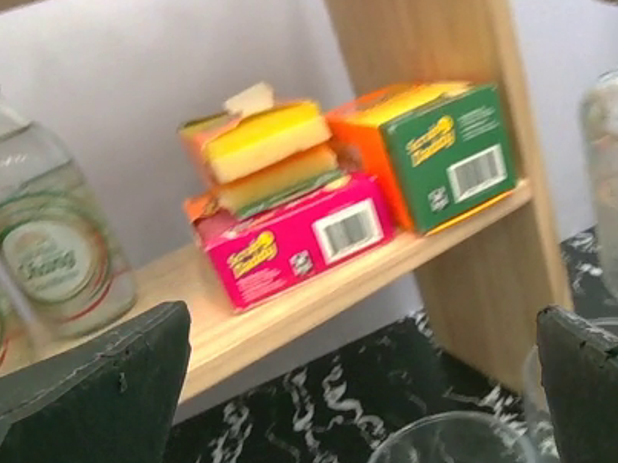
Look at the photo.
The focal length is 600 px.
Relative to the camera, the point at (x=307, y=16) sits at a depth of 57.2 centimeters.
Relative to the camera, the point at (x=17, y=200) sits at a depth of 35.6 centimeters.
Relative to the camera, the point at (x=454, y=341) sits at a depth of 57.3 centimeters.
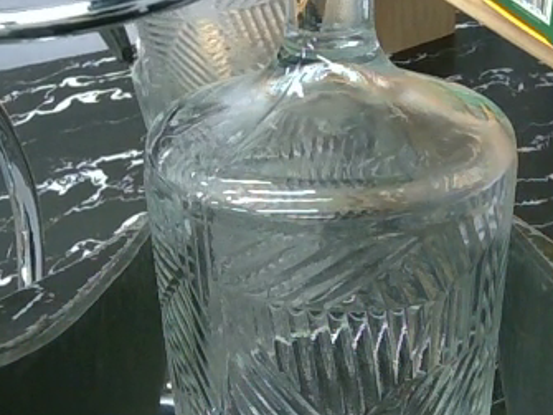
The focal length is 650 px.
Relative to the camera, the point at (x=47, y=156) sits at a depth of 63.6 centimeters.
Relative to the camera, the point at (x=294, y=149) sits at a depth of 10.2 centimeters.
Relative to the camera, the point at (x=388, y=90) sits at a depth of 10.6 centimeters.
